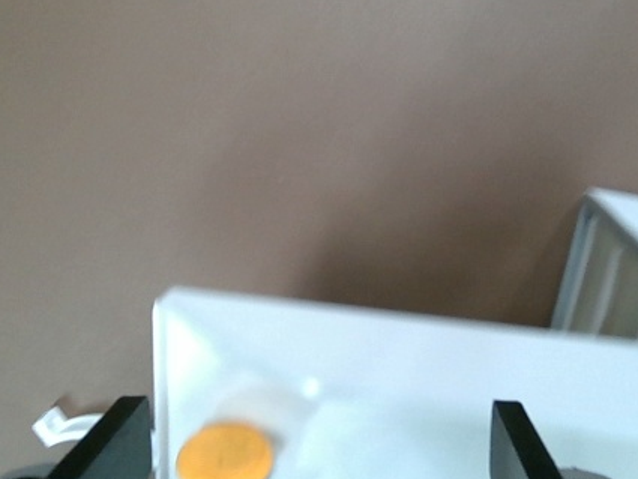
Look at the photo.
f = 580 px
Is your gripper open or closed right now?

My gripper is open, with its two fingers well apart.

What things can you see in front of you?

I can see a white bin with a round orange object in it, part of another pale container, a small white curved piece, two dark gripper fingers and a brown surface.

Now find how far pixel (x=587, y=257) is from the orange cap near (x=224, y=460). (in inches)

Best guess: 10.8 in.

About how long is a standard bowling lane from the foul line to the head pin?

About 18 metres (60 feet)

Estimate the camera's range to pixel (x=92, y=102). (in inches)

Maybe 18.1 in.

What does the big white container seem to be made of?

Smooth, shiny plastic

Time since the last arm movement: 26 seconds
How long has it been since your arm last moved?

My arm last moved 26 seconds ago.

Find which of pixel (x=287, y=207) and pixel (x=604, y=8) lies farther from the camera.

I'd go with pixel (x=287, y=207).

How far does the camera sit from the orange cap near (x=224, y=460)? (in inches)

The orange cap near (x=224, y=460) sits about 10.7 in away.

